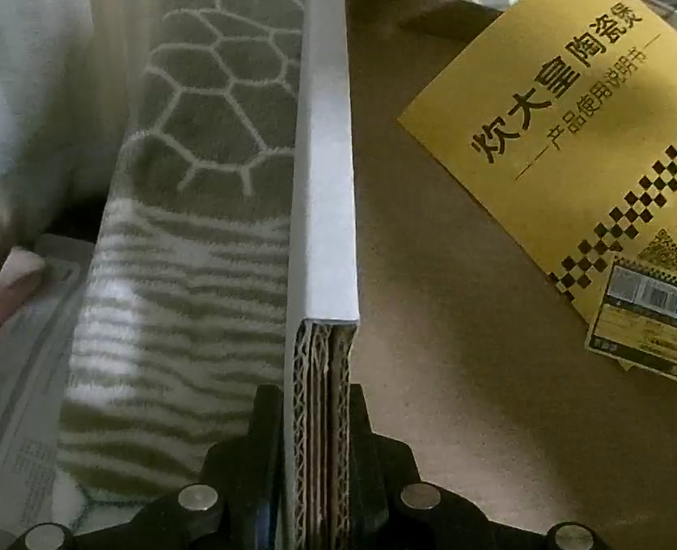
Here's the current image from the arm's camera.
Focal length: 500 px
[request] Compute the depth of the spot at (598, 429) in camera coordinates.
[reply] 14.6 cm
[request] Compute the depth of the grey-and-white patterned fabric at (215, 143) in camera coordinates.
[reply] 17.0 cm
[request] Compute the depth of the spot at (50, 120) in camera coordinates.
[reply] 35.9 cm
[request] Compute the depth of the spot at (403, 117) in camera coordinates.
[reply] 18.4 cm
[request] Compute the depth of the spot at (131, 295) in camera coordinates.
[reply] 14.3 cm
[request] Compute the depth of the spot at (219, 24) in camera coordinates.
[reply] 19.5 cm
